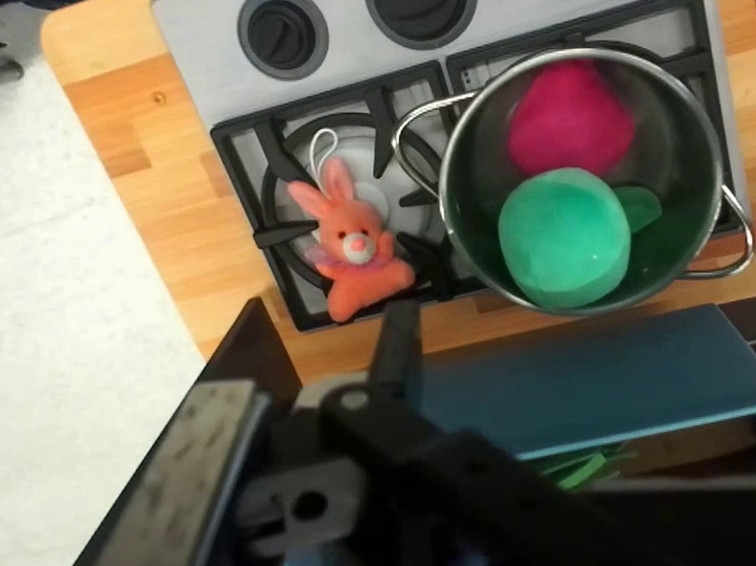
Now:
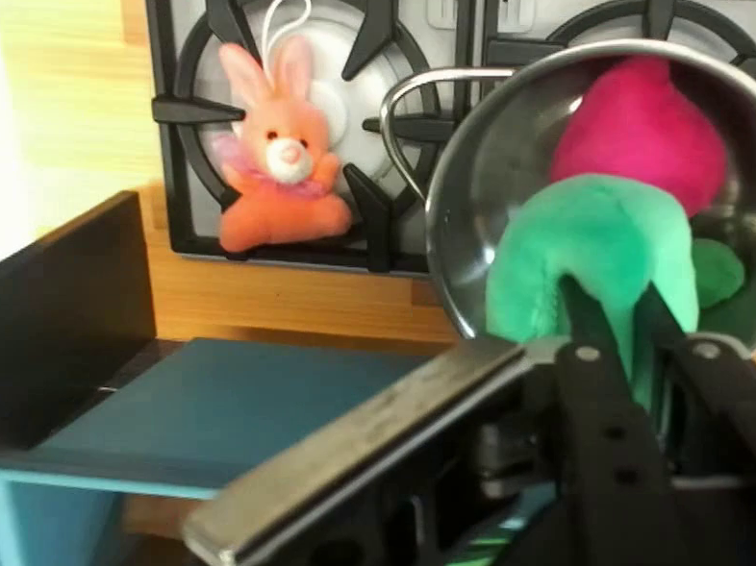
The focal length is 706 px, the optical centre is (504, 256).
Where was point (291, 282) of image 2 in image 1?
hidden
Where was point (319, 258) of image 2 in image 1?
[402, 303]
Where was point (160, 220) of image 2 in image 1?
[281, 311]
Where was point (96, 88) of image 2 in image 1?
[209, 236]
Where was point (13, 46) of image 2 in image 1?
[145, 226]
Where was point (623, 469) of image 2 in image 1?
on the gripper
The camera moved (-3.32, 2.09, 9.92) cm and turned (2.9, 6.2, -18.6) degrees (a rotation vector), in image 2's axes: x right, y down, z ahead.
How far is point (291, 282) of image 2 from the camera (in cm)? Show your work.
In image 1: hidden, so can't triangulate
Depth ≈ 36.3 cm
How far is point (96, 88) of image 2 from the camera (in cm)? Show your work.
In image 1: (209, 236)
Lens distortion: small
Without the rotation = (209, 236) rotated by (-2.9, -6.2, 18.6) degrees = (135, 161)
Disparity in y = 161 − 88 = 73 px
Pixels from centre = 161 − 256 = -95 px
Depth = (focal length × move down − pixels from centre × move ahead) ÷ disparity = (706 × 2.09 − (-95) × 9.92) ÷ 73 = (1475.54 − (-942.4)) ÷ 73 = 2417.94 ÷ 73 = 33.1 cm
